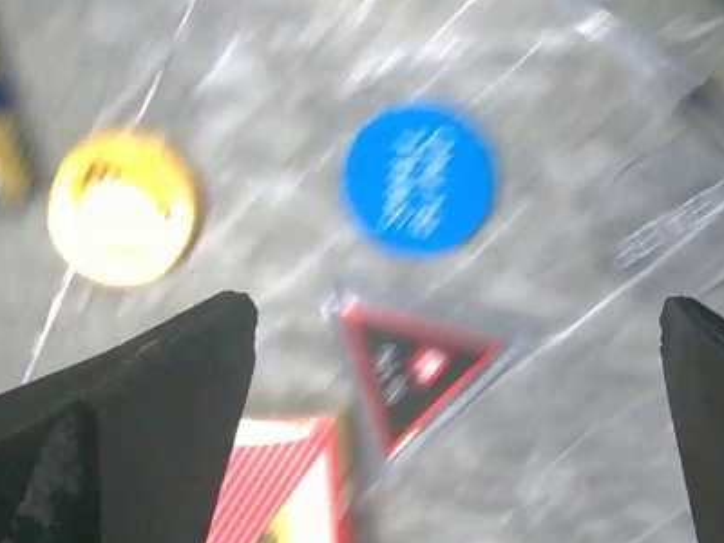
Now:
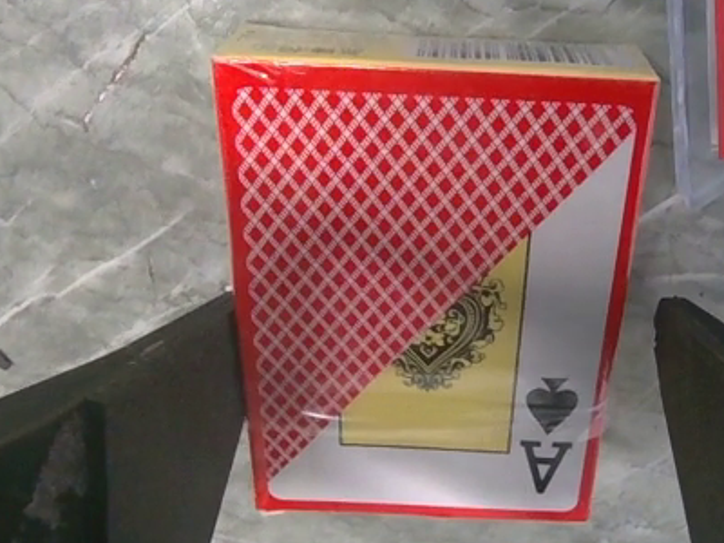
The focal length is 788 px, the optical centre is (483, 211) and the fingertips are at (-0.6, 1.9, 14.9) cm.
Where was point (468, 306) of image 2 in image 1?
out of view
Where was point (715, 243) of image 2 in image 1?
[410, 503]
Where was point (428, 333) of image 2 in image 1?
out of view
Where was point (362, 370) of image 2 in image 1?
out of view
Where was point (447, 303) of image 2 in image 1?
out of view
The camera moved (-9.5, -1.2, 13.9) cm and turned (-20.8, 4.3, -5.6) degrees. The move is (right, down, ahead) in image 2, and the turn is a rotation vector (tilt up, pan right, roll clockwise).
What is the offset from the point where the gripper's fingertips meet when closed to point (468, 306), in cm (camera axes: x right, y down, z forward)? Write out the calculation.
In image 1: out of view, so can't triangulate
Estimated depth ≈ 13.1 cm
Right of the camera = (x − centre x) × depth ÷ focal length = (468 − 483) × 13.1 ÷ 788 = -0.2 cm
Down from the camera = (y − centre y) × depth ÷ focal length = (306 − 211) × 13.1 ÷ 788 = 1.6 cm
From the fingertips = (right, down, depth) − fingertips = (-0.2, 1.6, 13.1) − (-0.6, 1.9, 14.9) = (0.4, -0.3, -1.8) cm
If I closed now, would that point be between the fingertips? maybe
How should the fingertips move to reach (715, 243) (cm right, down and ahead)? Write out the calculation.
In image 1: (410, 503)
Lens distortion: small
With the camera's turn undone = (410, 503) rotated by (20.8, -4.3, 5.6) degrees = (342, 196)
Parallax in x = 342 − 715 = -373 px
Pixels from centre = 342 − 483 = -141 px
Depth = (focal length × move right − pixels from centre × move ahead) ÷ parallax = (788 × (-9.5) − (-141) × 13.9) ÷ (-373) = (-7486 − (-1959.9)) ÷ (-373) = -5526.1 ÷ (-373) = 14.8 cm
Right of the camera = (x − centre x) × depth ÷ focal length = (715 − 483) × 14.8 ÷ 788 = 4.4 cm
Down from the camera = (y − centre y) × depth ÷ focal length = (243 − 211) × 14.8 ÷ 788 = 0.6 cm
From the fingertips = (right, down, depth) − fingertips = (4.4, 0.6, 14.8) − (-0.6, 1.9, 14.9) = (5.0, -1.3, -0.1) cm
If I closed now, would that point be between the fingertips? maybe
